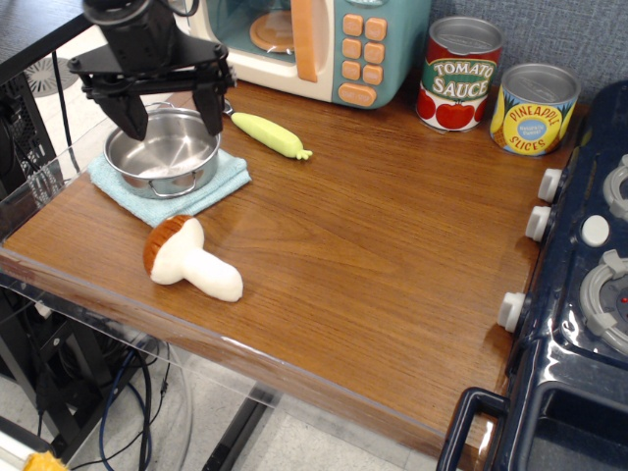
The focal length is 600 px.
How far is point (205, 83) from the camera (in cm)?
37.3
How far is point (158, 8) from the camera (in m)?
0.353
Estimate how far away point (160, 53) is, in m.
0.354
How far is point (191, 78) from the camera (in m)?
0.382
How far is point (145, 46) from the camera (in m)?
0.346
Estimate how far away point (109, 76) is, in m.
0.383
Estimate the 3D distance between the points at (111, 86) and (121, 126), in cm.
3.0
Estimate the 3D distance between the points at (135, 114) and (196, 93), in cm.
6.2
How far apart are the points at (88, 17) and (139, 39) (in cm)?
2.9
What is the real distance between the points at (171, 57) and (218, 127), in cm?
5.8
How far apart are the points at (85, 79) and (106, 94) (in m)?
0.018
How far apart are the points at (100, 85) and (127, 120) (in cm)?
2.9
